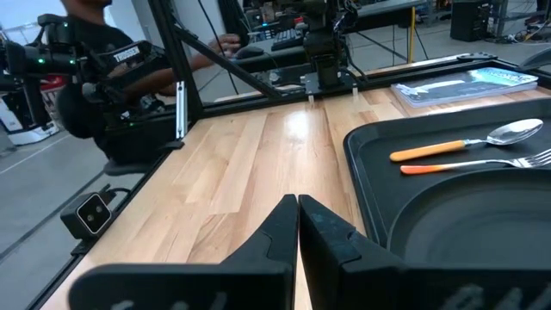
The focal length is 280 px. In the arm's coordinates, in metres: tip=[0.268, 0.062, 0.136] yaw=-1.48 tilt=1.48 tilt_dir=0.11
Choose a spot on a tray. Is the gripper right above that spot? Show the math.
Tray: pixel (379, 172)
Going straight down, the gripper lands: below the image
Offset right in the image ≈ 0.106 m
Offset up in the image ≈ 0.242 m
Image right, in the arm's axes = (cos(yaw), sin(yaw)) = (cos(-1.48), sin(-1.48)) = (0.091, -0.996)
Image up, in the arm's axes = (-sin(yaw), cos(yaw)) = (0.996, 0.091)
Move = offset right × image right + offset up × image up = 0.106 × (0.091, -0.996) + 0.242 × (0.996, 0.091) = (0.251, -0.084) m
New position = tip + move = (0.268, 0.062) + (0.251, -0.084) = (0.519, -0.022) m
Length of the move = √(0.251² + (-0.084)²) = 0.265 m
Lined up (within 0.02 m)? 0.265 ≥ 0.02, so no
